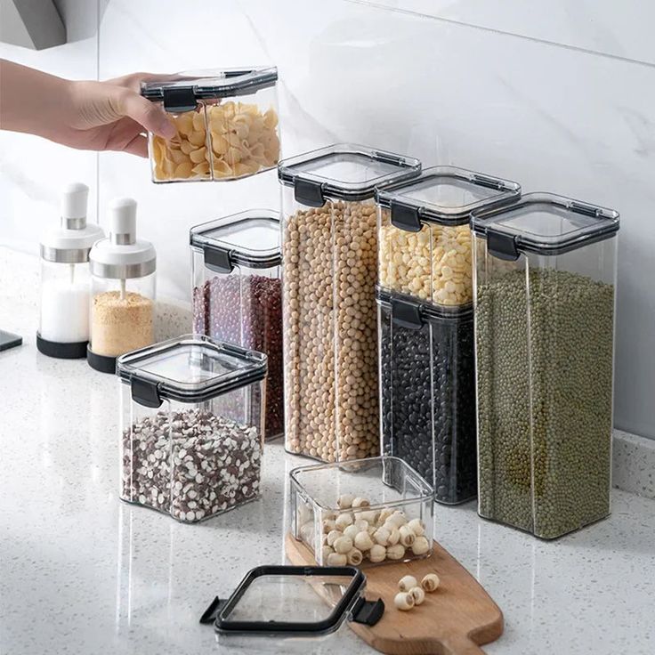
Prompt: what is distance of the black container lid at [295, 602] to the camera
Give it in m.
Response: ~1.58 m

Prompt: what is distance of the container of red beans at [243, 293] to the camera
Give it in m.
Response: ~1.87 m

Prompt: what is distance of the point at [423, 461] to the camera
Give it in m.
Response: ~1.76 m

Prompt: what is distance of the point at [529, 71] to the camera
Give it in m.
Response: ~1.76 m

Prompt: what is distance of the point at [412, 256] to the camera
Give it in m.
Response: ~1.72 m

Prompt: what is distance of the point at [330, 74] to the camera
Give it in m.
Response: ~1.91 m

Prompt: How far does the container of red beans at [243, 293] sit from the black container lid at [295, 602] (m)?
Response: ~0.39 m

